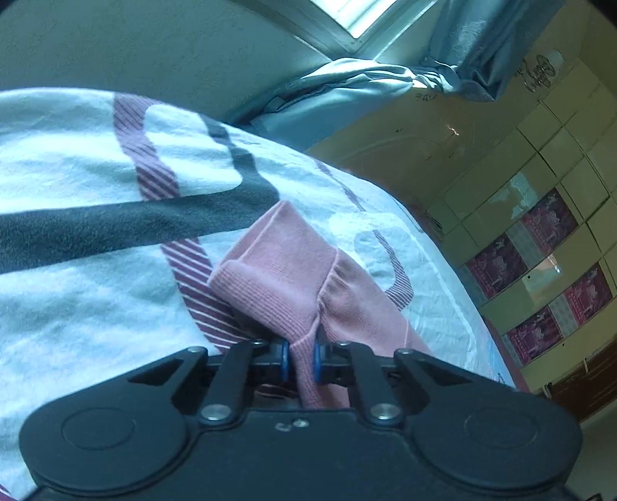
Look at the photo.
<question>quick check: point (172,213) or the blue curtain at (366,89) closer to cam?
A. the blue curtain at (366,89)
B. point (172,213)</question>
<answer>B. point (172,213)</answer>
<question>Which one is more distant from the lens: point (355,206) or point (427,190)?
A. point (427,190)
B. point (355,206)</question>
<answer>A. point (427,190)</answer>
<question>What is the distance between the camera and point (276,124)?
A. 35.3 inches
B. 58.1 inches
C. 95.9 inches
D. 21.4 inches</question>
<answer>D. 21.4 inches</answer>
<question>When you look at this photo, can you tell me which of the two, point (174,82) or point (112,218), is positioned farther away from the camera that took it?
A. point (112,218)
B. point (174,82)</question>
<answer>B. point (174,82)</answer>
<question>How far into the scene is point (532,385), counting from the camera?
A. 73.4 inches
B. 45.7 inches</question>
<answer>A. 73.4 inches</answer>
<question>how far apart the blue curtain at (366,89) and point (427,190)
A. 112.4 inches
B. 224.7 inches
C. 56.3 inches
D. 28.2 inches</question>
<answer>C. 56.3 inches</answer>
